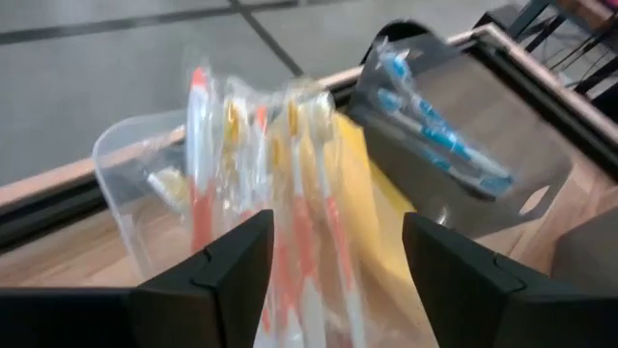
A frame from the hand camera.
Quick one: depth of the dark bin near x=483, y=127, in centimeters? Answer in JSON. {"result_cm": 43.4}
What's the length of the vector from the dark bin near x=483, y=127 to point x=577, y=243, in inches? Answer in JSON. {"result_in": 7.0}
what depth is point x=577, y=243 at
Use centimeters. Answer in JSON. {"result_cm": 33.7}
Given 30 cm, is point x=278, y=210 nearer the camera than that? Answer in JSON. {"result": true}
